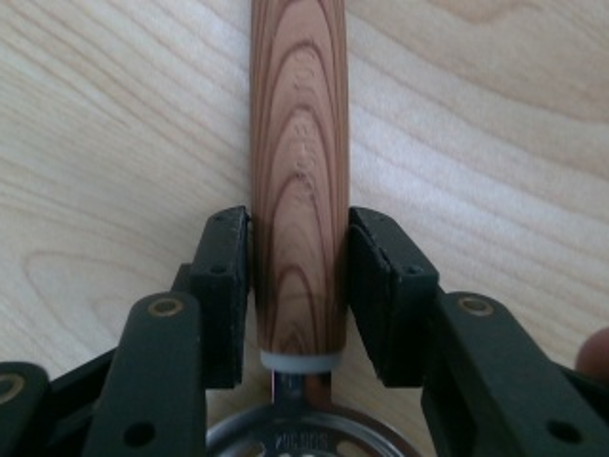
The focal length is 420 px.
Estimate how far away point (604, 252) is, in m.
0.113
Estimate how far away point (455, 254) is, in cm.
11.2
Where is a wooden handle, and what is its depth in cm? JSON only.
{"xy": [299, 124], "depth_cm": 8.5}
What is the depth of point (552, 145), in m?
0.112
